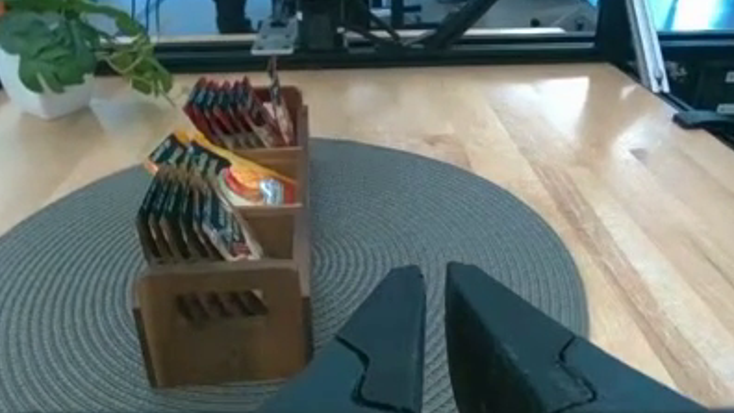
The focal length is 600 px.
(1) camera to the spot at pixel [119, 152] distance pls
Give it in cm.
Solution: The spot at pixel [119, 152] sits about 51.5 centimetres away.
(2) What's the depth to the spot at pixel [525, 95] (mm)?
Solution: That's 620 millimetres.
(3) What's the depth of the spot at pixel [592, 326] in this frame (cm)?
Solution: Roughly 32.8 centimetres from the viewpoint.
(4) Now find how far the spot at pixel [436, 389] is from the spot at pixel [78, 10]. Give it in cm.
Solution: Around 47.4 centimetres.
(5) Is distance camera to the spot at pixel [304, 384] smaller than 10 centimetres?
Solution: Yes.
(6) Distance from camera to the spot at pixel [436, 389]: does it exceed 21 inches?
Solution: No.
